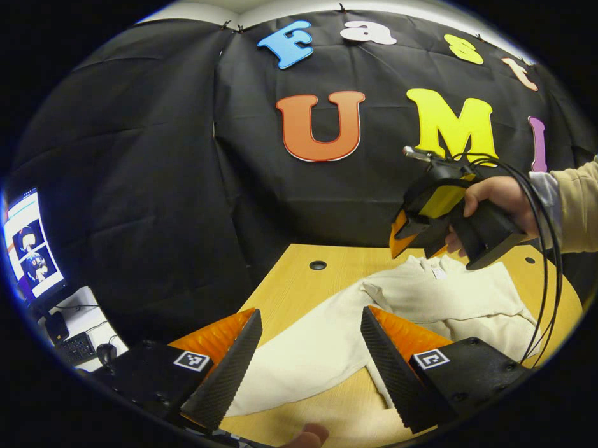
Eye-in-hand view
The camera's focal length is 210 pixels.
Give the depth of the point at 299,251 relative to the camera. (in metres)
0.738 m
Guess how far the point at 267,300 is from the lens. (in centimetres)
47.7 cm
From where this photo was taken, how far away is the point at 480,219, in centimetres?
15.4 cm
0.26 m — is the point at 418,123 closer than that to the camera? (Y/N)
N
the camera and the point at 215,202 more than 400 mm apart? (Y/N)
Y
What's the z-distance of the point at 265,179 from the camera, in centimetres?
71.0 cm
